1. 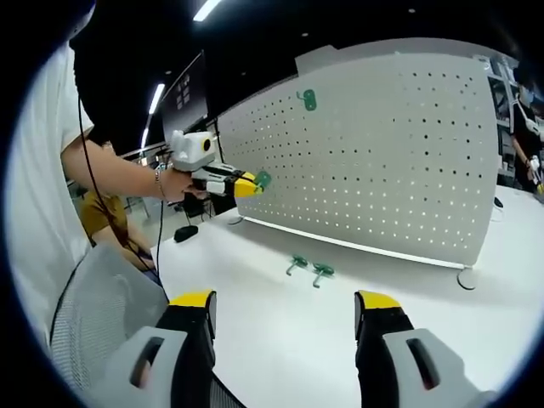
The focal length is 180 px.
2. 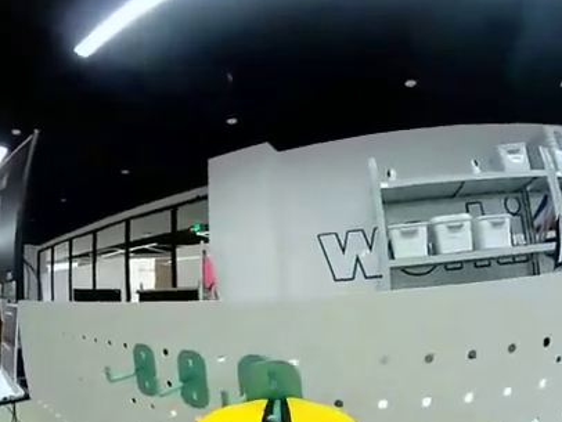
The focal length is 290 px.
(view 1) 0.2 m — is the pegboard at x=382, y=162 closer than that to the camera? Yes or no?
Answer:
No.
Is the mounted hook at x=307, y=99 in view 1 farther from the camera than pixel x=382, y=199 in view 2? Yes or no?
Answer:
No.
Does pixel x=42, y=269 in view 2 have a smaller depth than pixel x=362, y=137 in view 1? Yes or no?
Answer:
No.
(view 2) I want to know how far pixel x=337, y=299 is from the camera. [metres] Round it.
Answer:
0.16
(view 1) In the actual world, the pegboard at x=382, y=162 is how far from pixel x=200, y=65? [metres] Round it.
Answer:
0.83
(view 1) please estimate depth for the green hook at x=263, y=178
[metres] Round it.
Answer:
0.30
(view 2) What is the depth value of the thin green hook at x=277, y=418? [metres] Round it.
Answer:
0.09
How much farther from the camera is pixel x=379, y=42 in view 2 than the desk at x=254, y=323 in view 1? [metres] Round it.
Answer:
1.61
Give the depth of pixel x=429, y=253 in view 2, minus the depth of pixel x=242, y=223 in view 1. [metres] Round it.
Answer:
1.32
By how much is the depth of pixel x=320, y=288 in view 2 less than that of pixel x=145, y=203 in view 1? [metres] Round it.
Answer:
0.82
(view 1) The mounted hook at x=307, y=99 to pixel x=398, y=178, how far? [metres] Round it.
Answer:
0.23
